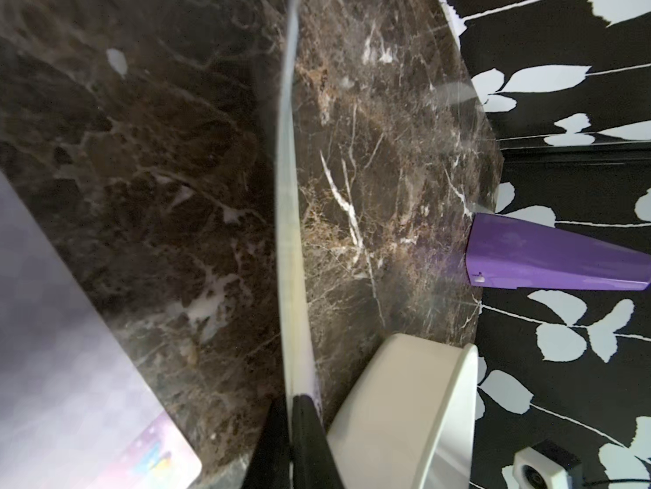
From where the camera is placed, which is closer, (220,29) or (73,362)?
(73,362)

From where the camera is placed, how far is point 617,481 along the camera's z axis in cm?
62.7

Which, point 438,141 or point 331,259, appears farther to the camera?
point 438,141

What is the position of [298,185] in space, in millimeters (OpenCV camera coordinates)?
(-15, -29, 153)

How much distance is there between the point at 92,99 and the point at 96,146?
0.040ft

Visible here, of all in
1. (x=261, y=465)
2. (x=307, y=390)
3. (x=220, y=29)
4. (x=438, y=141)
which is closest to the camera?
(x=261, y=465)

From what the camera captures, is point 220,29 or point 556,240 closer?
point 220,29

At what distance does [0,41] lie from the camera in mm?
59

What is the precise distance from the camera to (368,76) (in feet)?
0.643

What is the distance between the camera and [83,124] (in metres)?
0.075

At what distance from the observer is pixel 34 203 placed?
6.8cm

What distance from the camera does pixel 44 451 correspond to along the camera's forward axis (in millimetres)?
76

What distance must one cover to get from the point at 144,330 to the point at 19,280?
0.039m

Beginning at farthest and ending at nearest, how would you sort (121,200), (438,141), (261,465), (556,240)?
1. (556,240)
2. (438,141)
3. (121,200)
4. (261,465)

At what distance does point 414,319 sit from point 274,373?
0.727 feet

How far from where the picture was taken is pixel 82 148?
75mm

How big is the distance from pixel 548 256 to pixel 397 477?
0.416 meters

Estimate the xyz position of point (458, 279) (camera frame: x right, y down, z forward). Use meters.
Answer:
(0.202, 0.051, 0.492)

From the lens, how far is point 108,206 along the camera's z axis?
0.083 meters

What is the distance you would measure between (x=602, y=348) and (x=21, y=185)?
86.7cm

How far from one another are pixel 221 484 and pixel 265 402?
38mm

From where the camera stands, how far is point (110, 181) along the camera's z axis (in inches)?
3.23

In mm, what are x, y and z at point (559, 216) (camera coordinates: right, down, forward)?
(490, -57, 701)
